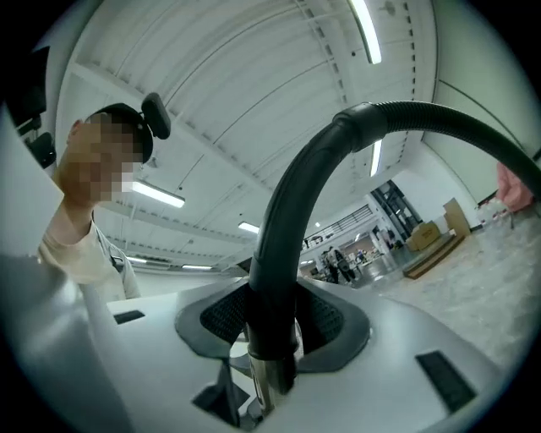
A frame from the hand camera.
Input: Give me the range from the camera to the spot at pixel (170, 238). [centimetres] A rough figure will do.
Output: About 278 centimetres.
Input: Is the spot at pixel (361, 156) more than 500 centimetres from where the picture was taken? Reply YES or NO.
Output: NO.
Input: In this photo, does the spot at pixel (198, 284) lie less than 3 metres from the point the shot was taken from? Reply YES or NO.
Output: NO.
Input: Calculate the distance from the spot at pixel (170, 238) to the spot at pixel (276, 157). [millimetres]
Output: About 3207 millimetres.
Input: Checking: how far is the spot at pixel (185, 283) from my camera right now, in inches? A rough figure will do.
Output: About 166 inches.
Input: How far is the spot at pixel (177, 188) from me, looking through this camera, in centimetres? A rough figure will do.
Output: About 174 centimetres.
